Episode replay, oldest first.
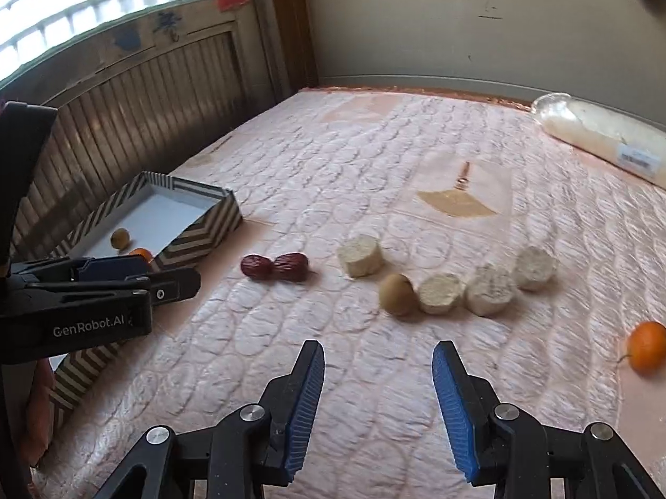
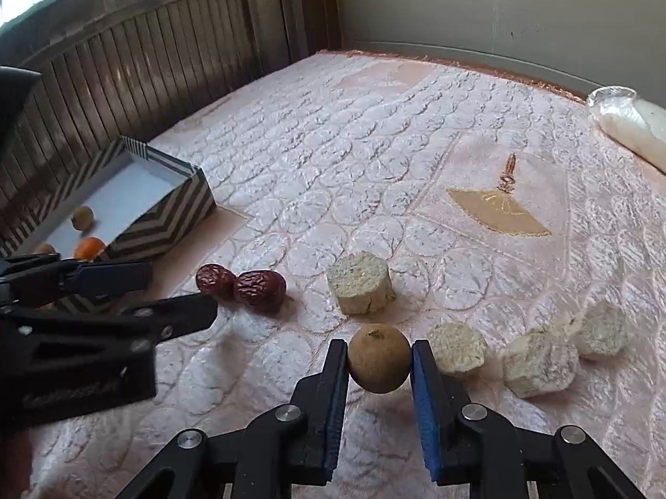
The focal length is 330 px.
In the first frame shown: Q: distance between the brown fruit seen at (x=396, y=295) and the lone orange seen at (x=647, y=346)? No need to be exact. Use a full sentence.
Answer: The real-world distance between the brown fruit seen at (x=396, y=295) and the lone orange seen at (x=647, y=346) is approximately 16 centimetres.
